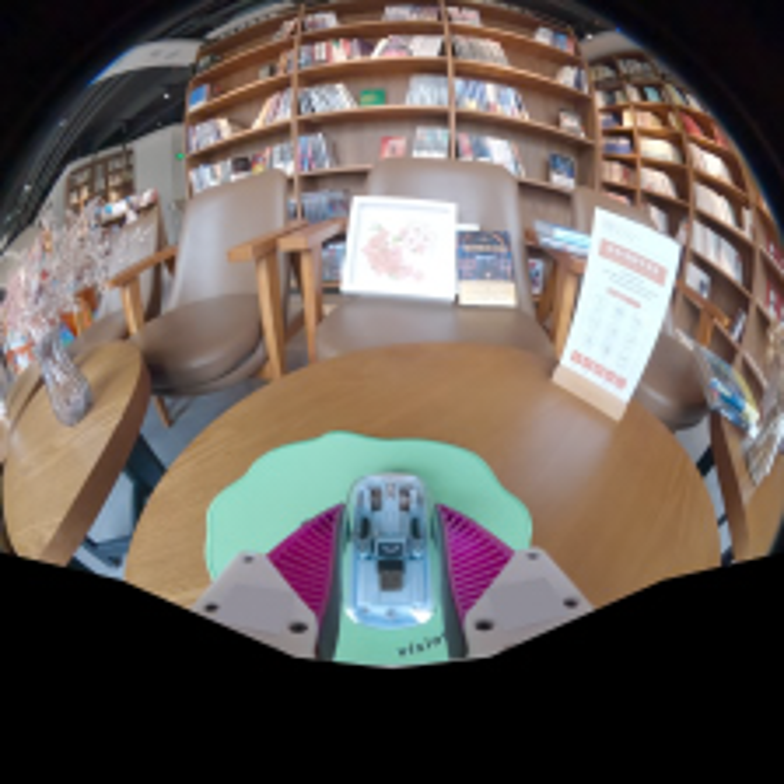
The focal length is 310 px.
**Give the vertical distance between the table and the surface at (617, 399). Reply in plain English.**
Relative to the table, the height of the surface at (617, 399) is 0.02 meters.

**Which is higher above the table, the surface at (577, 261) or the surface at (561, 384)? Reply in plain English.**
The one that's higher is the surface at (577, 261).

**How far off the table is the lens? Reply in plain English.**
The lens's height over the table is 0.21 meters.

